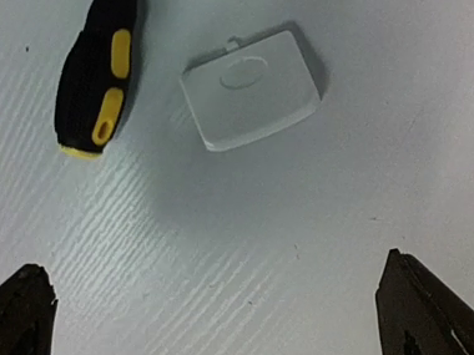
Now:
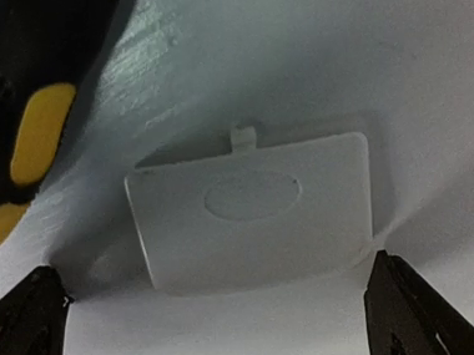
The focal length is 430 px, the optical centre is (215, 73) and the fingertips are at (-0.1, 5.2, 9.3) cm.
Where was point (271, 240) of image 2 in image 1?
[265, 97]
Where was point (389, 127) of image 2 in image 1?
[302, 25]
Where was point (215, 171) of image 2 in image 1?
[222, 64]
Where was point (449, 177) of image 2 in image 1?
[348, 38]
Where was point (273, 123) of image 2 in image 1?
[243, 37]
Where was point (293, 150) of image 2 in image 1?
[257, 45]
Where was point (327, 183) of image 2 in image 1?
[280, 58]
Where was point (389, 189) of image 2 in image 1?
[315, 54]
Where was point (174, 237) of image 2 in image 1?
[211, 108]
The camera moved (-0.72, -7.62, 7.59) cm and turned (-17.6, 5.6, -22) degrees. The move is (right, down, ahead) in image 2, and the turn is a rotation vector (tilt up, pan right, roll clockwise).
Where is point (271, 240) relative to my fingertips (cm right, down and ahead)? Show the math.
Match in image 1: (265, 97)
Lens distortion: large, but it mostly cancels out here
Without the rotation = (265, 97) rotated by (17.6, -5.6, 22) degrees = (237, -24)
Parallax in y = -24 − 240 = -264 px
Pixels from centre = -24 − 73 = -97 px
Depth = (focal length × move down − pixels from centre × move ahead) ÷ parallax = (430 × (-7.62) − (-97) × 7.59) ÷ (-264) = (-3276.6 − (-736.23)) ÷ (-264) = -2540.37 ÷ (-264) = 9.6 cm
Right of the camera ≈ 1.3 cm
Down from the camera ≈ 4.0 cm
Offset = (right, down, depth) − fingertips = (1.3, 4.0, 9.6) − (-0.1, 5.2, 9.3) = (1.4, -1.2, 0.3) cm
Is that point where the fingertips would close? maybe
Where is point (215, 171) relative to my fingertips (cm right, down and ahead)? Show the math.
Match in image 1: (222, 64)
Lens distortion: small
Without the rotation = (222, 64) rotated by (17.6, -5.6, 22) degrees = (209, -75)
Parallax in y = -75 − 171 = -246 px
Pixels from centre = -75 − 73 = -148 px
Depth = (focal length × move down − pixels from centre × move ahead) ÷ parallax = (430 × (-7.62) − (-148) × 7.59) ÷ (-246) = (-3276.6 − (-1123.32)) ÷ (-246) = -2153.28 ÷ (-246) = 8.8 cm
Right of the camera = (x − centre x) × depth ÷ focal length = (215 − 215) × 8.8 ÷ 430 = 0.0 cm
Down from the camera = (y − centre y) × depth ÷ focal length = (171 − 73) × 8.8 ÷ 430 = 2.0 cm
Offset = (right, down, depth) − fingertips = (0.0, 2.0, 8.8) − (-0.1, 5.2, 9.3) = (0.1, -3.2, -0.5) cm
Is that point where the fingertips would close? no
